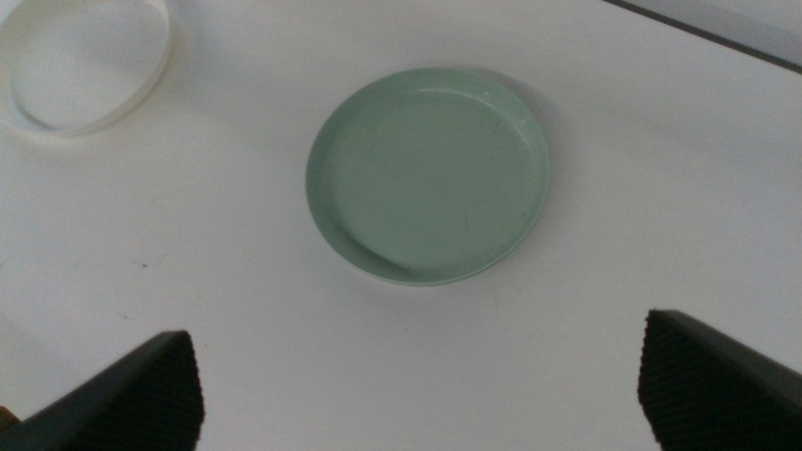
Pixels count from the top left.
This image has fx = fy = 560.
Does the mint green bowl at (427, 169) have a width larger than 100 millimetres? yes
